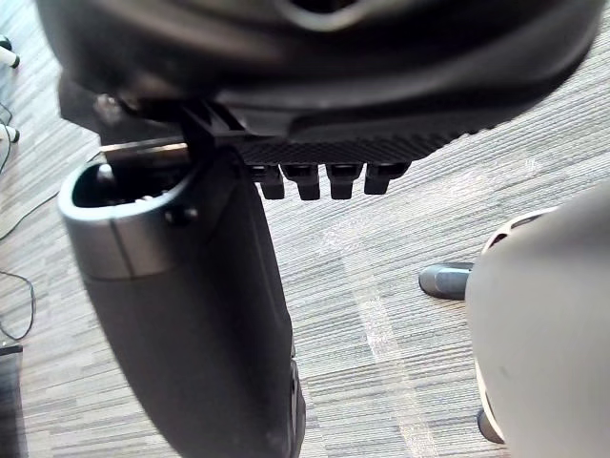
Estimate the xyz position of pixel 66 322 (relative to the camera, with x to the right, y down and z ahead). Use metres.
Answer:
(-0.791, 0.290, 0.897)

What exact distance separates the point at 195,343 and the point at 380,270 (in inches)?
21.03

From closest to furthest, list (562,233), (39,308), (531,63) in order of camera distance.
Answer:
(531,63) → (562,233) → (39,308)

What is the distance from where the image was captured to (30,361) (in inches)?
37.36

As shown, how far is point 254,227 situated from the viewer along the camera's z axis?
0.062 metres

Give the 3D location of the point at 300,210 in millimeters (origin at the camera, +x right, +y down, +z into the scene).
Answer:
(-27, -47, 631)

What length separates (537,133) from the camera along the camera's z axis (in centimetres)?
48.2

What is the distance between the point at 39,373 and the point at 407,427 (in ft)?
3.839

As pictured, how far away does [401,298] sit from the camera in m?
0.540

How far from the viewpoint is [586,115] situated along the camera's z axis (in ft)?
1.511

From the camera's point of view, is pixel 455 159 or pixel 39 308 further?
pixel 39 308

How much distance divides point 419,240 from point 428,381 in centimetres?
25.4

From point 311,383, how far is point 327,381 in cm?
3.6

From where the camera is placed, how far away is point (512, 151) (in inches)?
19.40

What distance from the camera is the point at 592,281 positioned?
158mm

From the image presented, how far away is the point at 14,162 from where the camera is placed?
1.102 m

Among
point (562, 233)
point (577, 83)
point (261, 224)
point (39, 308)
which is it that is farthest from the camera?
point (39, 308)

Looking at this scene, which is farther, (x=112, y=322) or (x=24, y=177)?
(x=24, y=177)

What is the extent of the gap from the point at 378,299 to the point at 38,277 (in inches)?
45.71

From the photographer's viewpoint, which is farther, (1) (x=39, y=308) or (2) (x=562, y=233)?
(1) (x=39, y=308)

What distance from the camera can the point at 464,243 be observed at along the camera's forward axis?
508mm

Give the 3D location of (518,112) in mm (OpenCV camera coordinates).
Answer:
(38, -22, 53)

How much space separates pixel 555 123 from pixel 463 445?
0.569 metres
